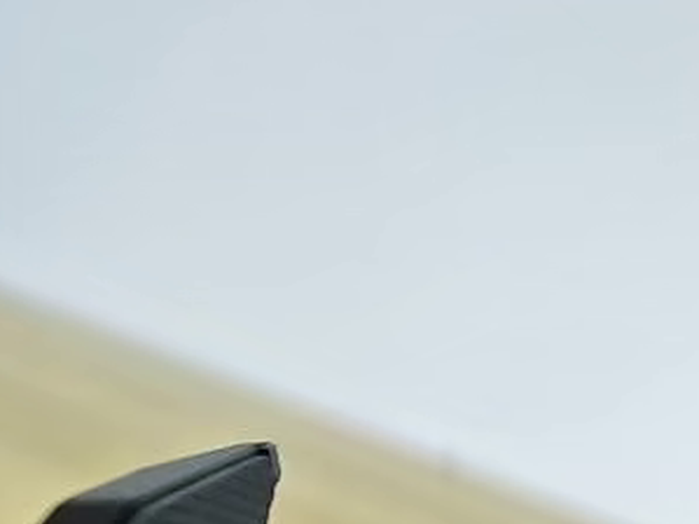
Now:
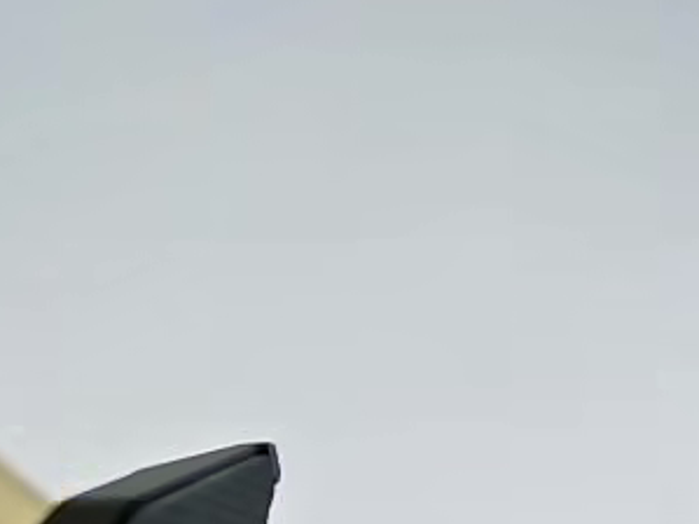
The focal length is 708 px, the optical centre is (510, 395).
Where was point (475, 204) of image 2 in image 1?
out of view
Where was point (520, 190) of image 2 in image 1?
out of view
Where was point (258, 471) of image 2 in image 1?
on the gripper
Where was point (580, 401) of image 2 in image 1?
out of view
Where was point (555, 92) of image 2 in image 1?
out of view
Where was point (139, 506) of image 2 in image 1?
on the gripper
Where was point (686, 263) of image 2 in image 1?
out of view
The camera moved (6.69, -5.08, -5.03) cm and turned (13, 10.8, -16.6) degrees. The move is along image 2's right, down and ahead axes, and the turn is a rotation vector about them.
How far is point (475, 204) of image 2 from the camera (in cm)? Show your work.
Same point in image 1: out of view, so can't triangulate
Estimated depth ≈ 69.4 cm
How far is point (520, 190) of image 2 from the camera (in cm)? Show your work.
Same point in image 1: out of view, so can't triangulate
Estimated depth ≈ 68.6 cm
